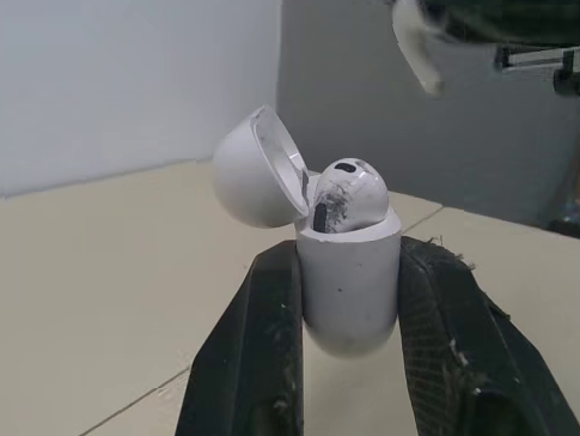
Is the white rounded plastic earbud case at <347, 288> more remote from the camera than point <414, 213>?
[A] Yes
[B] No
B
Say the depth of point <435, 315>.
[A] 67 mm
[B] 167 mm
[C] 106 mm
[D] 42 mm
A
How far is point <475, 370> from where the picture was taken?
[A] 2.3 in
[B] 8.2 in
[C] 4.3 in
A
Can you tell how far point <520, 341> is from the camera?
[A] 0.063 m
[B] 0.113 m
A
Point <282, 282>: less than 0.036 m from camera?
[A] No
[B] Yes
A
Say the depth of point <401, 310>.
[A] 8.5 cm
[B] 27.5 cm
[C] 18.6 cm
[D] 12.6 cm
A
